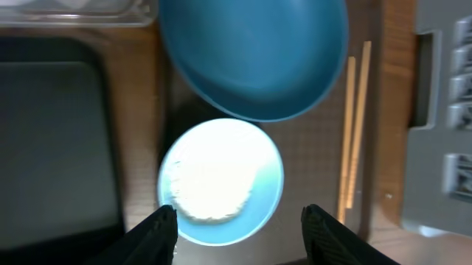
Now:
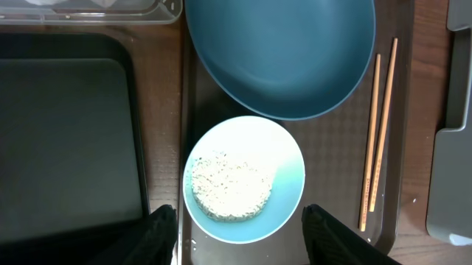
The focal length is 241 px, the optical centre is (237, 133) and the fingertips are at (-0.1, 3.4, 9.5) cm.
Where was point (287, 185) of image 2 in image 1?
[266, 186]
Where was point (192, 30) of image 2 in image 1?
[167, 33]
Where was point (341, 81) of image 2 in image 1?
[316, 83]
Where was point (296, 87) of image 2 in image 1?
[272, 89]
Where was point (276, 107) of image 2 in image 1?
[253, 109]
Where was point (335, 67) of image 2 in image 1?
[309, 69]
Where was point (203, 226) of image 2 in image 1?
[182, 230]
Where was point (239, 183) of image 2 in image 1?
[218, 185]
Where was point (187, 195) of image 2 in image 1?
[166, 199]
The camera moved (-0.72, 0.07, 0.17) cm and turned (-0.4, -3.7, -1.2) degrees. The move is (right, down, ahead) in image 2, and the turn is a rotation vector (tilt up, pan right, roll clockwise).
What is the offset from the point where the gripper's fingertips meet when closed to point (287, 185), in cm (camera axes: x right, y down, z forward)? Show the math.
In image 1: (266, 186)
Lens distortion: small
Without the rotation = (266, 186) rotated by (0.4, 3.7, 1.2) degrees = (281, 186)
Shift in x = 281 − 287 = -6 px, too small to triangulate
Depth ≈ 25.4 cm
Right of the camera = (x − centre x) × depth / focal length = (287 − 237) × 25.4 / 241 = 5.3 cm
Down from the camera = (y − centre y) × depth / focal length = (185 − 133) × 25.4 / 241 = 5.5 cm
Offset = (right, down, depth) − fingertips = (5.3, 5.5, 25.4) − (-0.1, 3.4, 9.5) = (5.4, 2.1, 15.9) cm
Would the fingertips close on that exact spot? no
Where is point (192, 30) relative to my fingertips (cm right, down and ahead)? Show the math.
In image 1: (167, 33)
Lens distortion: small
Without the rotation = (167, 33) rotated by (0.4, 3.7, 1.2) degrees = (185, 31)
Shift in x = 185 − 192 = -7 px, too small to triangulate
Depth ≈ 20.3 cm
Right of the camera = (x − centre x) × depth / focal length = (192 − 237) × 20.3 / 241 = -3.8 cm
Down from the camera = (y − centre y) × depth / focal length = (30 − 133) × 20.3 / 241 = -8.7 cm
Offset = (right, down, depth) − fingertips = (-3.8, -8.7, 20.3) − (-0.1, 3.4, 9.5) = (-3.7, -12.1, 10.8) cm
Would the fingertips close on that exact spot? no
